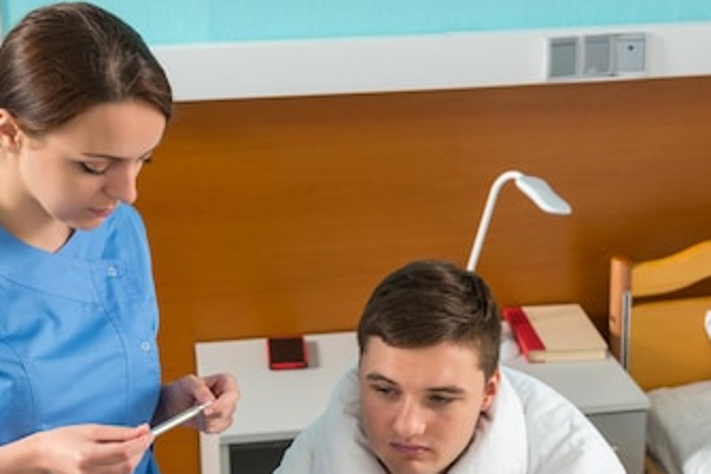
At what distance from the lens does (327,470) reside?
2119 millimetres

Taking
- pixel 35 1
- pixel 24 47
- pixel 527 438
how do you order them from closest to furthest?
pixel 24 47, pixel 527 438, pixel 35 1

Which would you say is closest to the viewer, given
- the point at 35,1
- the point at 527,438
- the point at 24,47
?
the point at 24,47

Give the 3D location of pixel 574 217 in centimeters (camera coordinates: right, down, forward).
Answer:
(47, -4, 328)

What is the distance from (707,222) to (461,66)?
70 centimetres

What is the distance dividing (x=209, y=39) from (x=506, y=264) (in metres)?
0.81

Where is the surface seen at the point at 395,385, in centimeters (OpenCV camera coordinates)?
(6, 20, 208)

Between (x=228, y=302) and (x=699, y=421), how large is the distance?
1.01 meters

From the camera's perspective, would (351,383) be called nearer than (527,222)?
Yes

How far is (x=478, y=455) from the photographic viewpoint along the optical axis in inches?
82.7

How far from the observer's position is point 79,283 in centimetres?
195

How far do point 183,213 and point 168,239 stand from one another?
63mm

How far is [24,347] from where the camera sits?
1871 mm

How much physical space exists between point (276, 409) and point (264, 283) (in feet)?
1.38

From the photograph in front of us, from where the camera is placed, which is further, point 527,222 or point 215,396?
point 527,222

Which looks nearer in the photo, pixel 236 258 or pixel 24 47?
pixel 24 47

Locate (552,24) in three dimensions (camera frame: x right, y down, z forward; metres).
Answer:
(0.41, -0.44, 3.15)

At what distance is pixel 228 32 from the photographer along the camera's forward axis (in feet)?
9.99

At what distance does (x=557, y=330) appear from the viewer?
3176mm

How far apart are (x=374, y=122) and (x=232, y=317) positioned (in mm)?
518

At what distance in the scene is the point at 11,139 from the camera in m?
1.81

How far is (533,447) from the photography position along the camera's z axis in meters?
2.19

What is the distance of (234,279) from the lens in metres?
3.20
